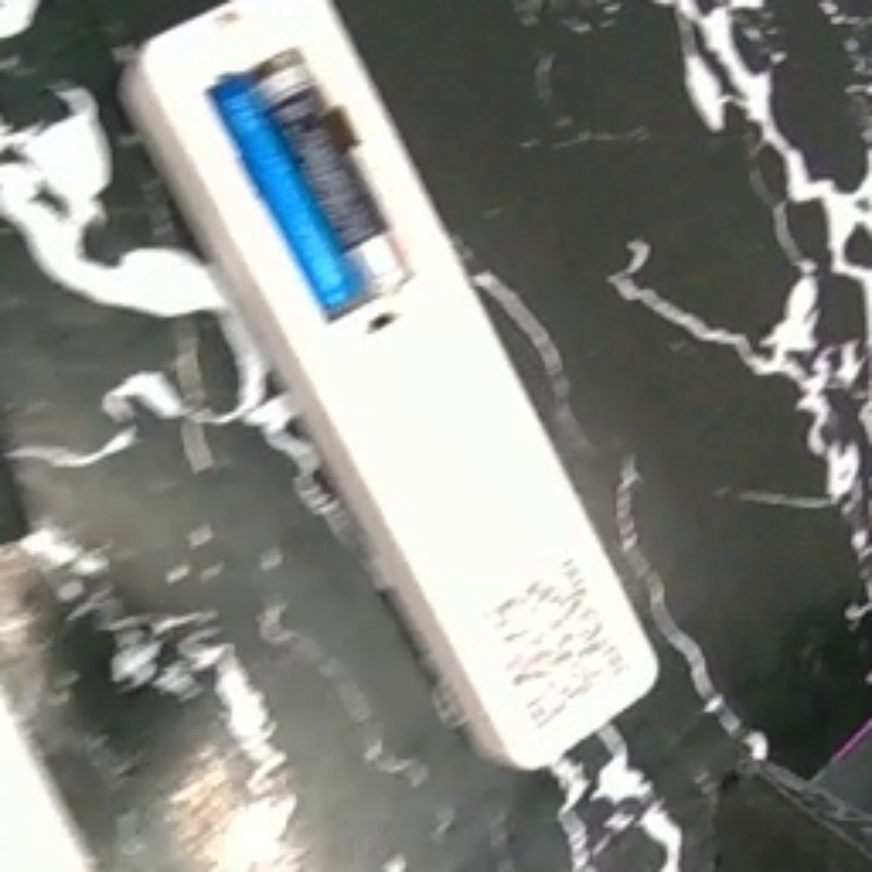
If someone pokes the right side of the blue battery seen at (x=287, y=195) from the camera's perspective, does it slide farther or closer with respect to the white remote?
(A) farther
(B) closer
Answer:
A
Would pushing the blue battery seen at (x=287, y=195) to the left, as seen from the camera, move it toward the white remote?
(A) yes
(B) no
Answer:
B
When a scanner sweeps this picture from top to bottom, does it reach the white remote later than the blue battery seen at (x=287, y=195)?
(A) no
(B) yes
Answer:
B
